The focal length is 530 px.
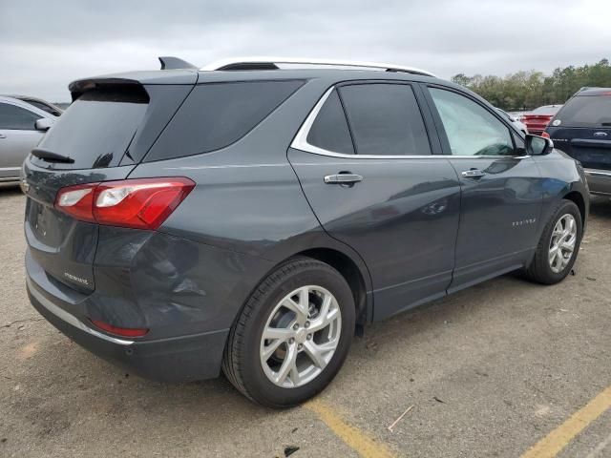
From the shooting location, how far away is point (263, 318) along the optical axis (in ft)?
8.13

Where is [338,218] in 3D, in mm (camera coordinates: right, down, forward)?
(168, -56, 2689)

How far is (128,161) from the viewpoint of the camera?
226 centimetres

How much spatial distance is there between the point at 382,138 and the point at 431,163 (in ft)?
1.26

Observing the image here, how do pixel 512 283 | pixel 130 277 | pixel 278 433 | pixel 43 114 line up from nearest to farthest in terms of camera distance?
pixel 130 277, pixel 278 433, pixel 512 283, pixel 43 114

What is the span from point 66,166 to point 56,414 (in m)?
1.28

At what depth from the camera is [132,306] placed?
2209 millimetres

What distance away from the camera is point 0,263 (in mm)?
5109

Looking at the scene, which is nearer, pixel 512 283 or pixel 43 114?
pixel 512 283

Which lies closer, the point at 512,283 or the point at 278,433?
the point at 278,433

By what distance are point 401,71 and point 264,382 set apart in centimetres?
217

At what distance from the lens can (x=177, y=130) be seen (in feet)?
7.70

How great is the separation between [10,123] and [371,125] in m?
8.15

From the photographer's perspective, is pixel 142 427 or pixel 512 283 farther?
pixel 512 283

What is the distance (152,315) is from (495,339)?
2.33 meters

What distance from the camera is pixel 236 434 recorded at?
100 inches

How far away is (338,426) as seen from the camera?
2.59m

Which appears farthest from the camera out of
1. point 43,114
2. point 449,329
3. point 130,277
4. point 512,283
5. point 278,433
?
point 43,114

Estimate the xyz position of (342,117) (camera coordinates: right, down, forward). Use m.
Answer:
(0.20, -0.61, 2.90)

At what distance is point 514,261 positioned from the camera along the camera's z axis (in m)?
4.03

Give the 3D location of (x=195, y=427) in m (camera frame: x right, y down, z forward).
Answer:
(-0.54, 0.98, 2.61)

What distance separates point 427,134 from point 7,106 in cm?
828

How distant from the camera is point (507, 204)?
375cm
